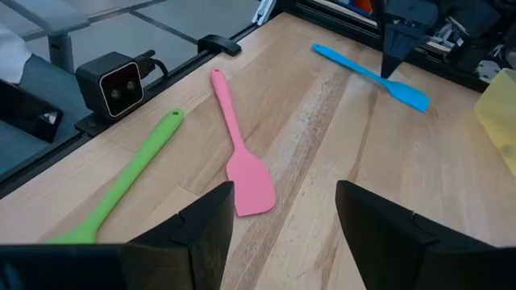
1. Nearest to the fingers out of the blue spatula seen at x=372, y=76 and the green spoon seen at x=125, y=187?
green spoon
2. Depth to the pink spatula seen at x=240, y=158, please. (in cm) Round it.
25
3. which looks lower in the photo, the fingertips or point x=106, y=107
the fingertips
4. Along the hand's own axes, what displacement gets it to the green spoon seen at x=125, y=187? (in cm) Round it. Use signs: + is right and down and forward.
-12, 5, 9
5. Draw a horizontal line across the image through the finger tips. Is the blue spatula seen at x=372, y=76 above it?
yes
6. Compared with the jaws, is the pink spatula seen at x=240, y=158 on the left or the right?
left
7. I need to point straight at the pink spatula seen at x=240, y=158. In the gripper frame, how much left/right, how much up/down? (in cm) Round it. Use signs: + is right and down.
-3, 4
